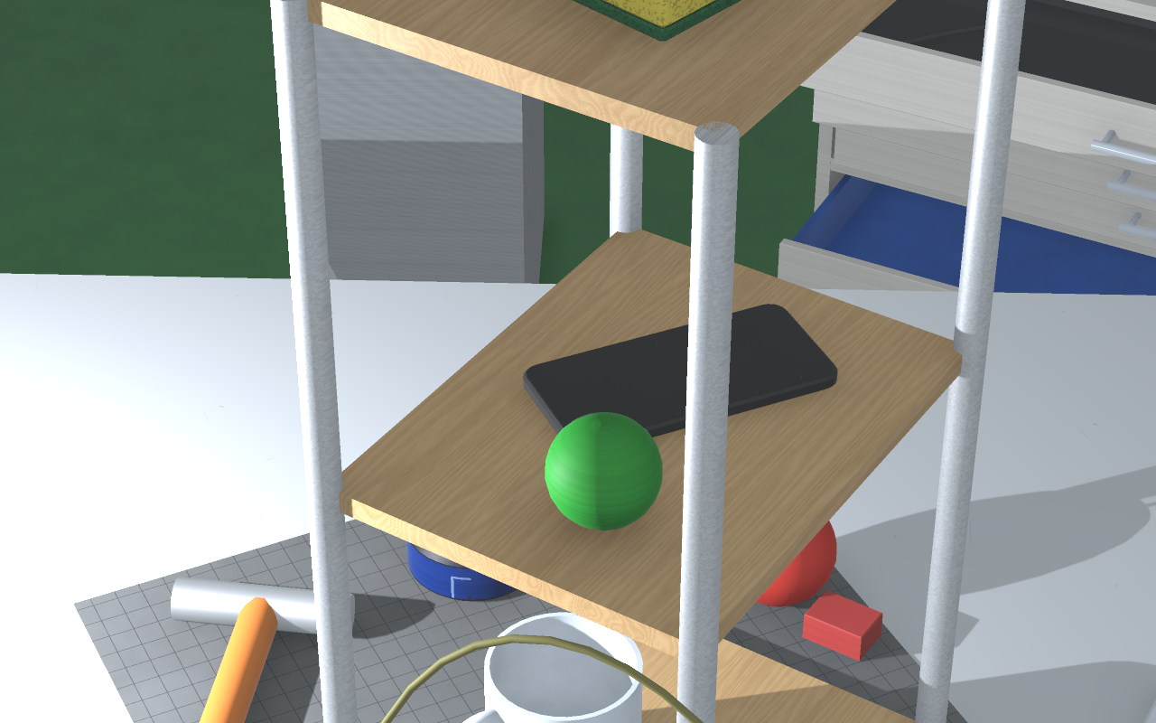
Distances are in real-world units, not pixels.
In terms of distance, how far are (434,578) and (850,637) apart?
26.1 centimetres

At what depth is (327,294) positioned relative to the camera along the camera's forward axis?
1.284 m

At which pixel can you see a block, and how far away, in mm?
(843, 625), 1677 mm

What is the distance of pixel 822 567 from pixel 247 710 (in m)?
0.360

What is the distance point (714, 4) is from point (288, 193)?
0.218 metres

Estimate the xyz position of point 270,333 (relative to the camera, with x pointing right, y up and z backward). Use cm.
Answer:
(-21.9, 2.0, -195.6)

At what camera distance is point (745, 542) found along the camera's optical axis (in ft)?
4.345

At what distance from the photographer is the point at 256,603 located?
1685 mm

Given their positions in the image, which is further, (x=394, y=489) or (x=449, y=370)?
(x=449, y=370)

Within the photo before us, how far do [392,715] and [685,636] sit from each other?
5.45 inches

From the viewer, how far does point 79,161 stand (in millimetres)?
3512

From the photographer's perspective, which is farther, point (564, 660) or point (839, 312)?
point (564, 660)

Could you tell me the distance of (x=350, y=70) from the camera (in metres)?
2.753

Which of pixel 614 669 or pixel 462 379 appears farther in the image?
pixel 614 669

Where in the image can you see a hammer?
(247,635)

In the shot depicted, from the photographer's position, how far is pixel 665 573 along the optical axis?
130.6 cm

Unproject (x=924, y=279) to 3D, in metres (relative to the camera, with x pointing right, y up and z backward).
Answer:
(0.374, 0.088, -2.972)

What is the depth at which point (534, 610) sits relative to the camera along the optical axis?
1.718 meters

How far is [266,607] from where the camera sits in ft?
5.524
